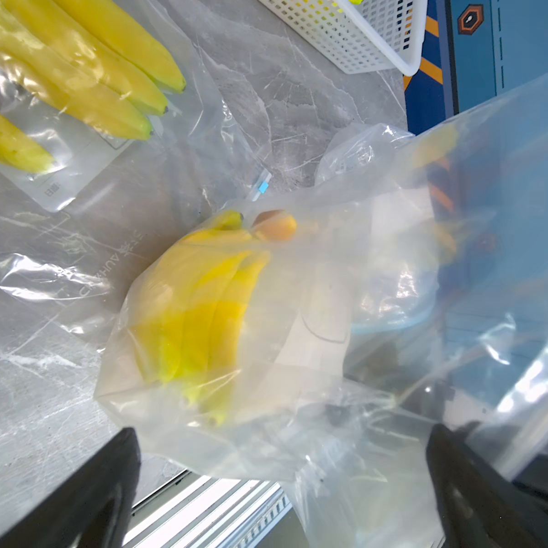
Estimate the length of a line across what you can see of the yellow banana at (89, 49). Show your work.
Real size: about 2.8 cm
Edge pixels: (76, 66), (97, 39)
Apparent size = sqrt((97 - 76)^2 + (66 - 39)^2) = 34 px
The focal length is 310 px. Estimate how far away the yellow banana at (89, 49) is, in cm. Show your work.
Distance from the camera = focal length * real size / apparent size = 310 * 2.8 / 34 = 25.5 cm
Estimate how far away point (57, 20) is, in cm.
23.6
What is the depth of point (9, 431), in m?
0.244
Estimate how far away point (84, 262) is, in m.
0.275
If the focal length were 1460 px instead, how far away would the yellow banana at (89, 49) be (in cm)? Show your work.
Distance from the camera = focal length * real size / apparent size = 1460 * 2.8 / 34 = 120.2 cm
